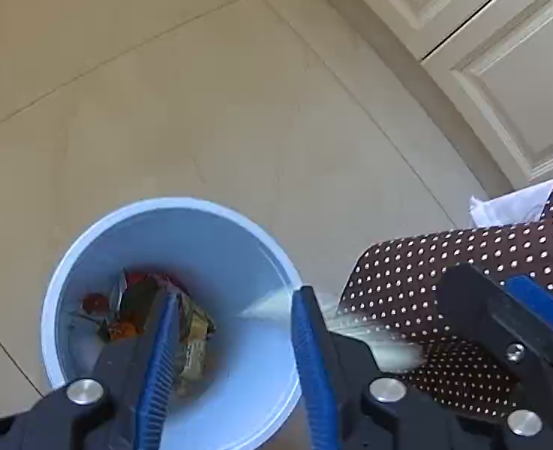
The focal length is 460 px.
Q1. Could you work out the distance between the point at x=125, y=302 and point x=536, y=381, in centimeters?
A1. 53.1 cm

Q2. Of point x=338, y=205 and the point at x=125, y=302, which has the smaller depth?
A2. the point at x=125, y=302

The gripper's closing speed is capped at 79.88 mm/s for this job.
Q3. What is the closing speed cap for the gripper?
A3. 79.88 mm/s

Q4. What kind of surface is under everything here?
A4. A beige tiled floor

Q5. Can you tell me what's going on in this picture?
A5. A gripper with blue-lined fingers is above a light blue bin with some colorful trash in it, on a tiled floor near white cabinets and brown polka-dot fabric.

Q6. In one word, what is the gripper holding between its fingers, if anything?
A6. Nothing

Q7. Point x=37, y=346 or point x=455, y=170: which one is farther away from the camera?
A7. point x=455, y=170

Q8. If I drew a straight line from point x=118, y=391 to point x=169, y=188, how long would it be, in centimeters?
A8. 62.7 cm

